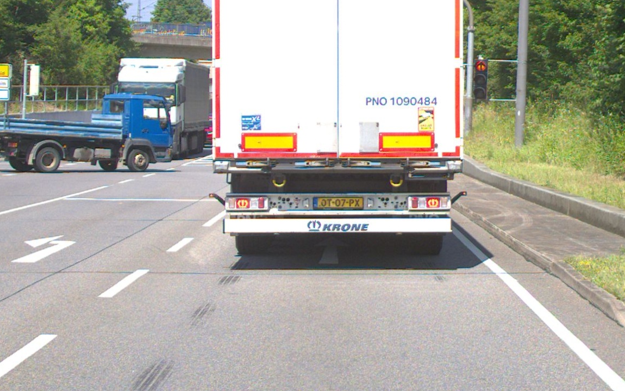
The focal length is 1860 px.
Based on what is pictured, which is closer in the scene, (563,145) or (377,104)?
(377,104)

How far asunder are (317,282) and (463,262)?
3.16 m

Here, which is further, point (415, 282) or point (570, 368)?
point (415, 282)

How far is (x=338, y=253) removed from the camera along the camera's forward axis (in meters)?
21.8

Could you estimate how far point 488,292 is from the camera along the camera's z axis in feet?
54.5

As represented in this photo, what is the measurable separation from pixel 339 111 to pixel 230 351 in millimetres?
7039

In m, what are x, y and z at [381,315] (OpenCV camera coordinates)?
(0.55, 0.95, 14.82)

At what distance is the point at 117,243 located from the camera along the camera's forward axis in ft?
77.2

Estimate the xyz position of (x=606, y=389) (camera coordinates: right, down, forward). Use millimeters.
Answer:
(1688, 1105, 10658)

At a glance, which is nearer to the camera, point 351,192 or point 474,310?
point 474,310

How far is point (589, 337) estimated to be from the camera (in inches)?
523

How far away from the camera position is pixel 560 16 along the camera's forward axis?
57.9 metres

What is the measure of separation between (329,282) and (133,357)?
592cm

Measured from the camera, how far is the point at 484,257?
21023mm

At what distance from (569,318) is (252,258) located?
271 inches

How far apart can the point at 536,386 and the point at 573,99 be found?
45701mm

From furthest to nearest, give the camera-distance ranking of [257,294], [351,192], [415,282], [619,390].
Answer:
[351,192] > [415,282] > [257,294] > [619,390]

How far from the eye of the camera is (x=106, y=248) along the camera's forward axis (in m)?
22.4

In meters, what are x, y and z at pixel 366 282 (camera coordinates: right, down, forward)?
(0.52, 0.83, 17.89)

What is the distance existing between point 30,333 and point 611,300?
16.3 ft

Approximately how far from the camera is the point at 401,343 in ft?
42.3

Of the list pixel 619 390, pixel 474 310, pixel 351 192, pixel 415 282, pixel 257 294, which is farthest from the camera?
pixel 351 192

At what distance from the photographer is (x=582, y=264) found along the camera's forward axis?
1845 centimetres
